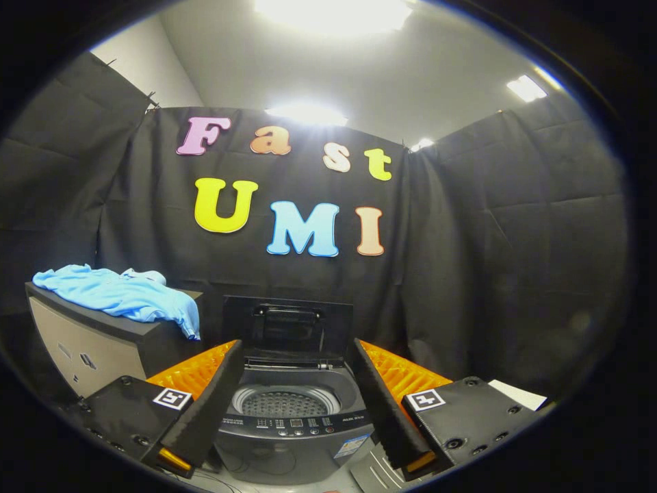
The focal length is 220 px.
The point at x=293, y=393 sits 48.6 centimeters from the camera.
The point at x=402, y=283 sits 117.9 centimeters from the camera.
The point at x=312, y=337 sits 54.9 centimeters from the camera.
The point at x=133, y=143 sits 71.6 centimeters from the camera.
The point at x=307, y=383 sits 50.2 centimeters from the camera.
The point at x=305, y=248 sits 107.5 centimeters from the camera.
